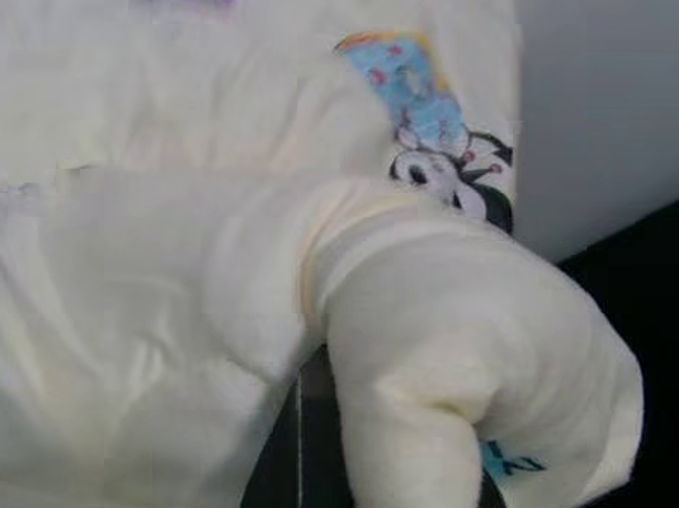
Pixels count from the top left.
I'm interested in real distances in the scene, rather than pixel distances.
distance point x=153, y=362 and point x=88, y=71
255 millimetres
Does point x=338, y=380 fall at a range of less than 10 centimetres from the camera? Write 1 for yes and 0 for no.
1
